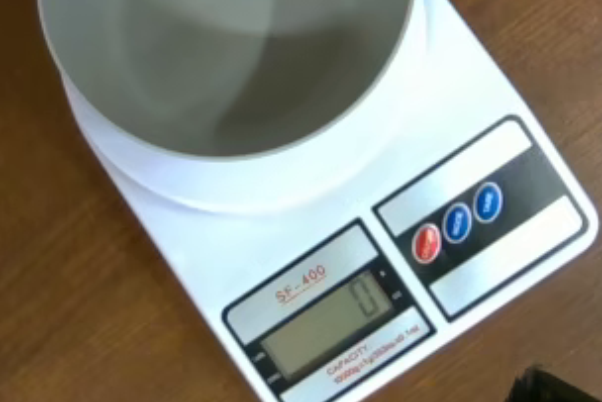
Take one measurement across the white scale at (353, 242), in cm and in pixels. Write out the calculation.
True span ≈ 15.2 cm
Edge pixels: (172, 270), (491, 60)
Apparent span = √((491 − 172)² + (270 − 60)²) = 382 px
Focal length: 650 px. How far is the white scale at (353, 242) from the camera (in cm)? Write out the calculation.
Depth = focal length × true span ÷ apparent span = 650 × 15.2 ÷ 382 = 25.9 cm
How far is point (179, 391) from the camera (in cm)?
27.8
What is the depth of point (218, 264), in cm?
25.8
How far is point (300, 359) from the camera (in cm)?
25.7
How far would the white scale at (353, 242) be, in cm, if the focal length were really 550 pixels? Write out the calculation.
Depth = focal length × true span ÷ apparent span = 550 × 15.2 ÷ 382 = 21.9 cm
